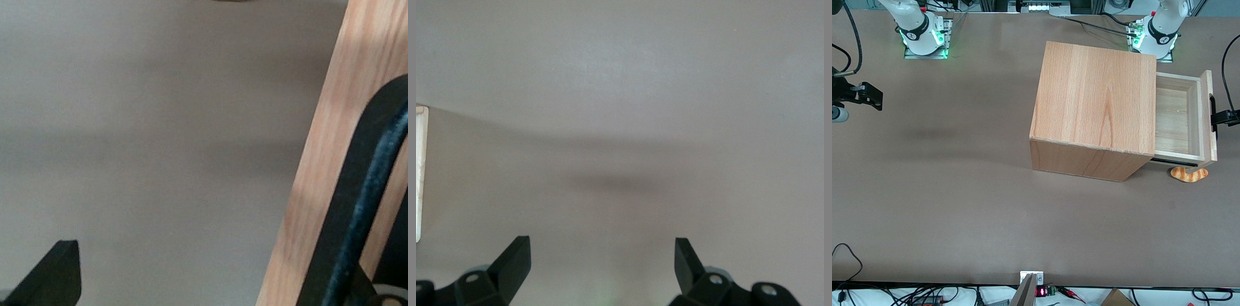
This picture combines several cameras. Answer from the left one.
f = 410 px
TCP lateral offset to the handle @ x=383, y=152 (centimeters; use signs: + is right) = 5.1
the handle @ x=383, y=152 distance from viewpoint (centimeters) = 10.3
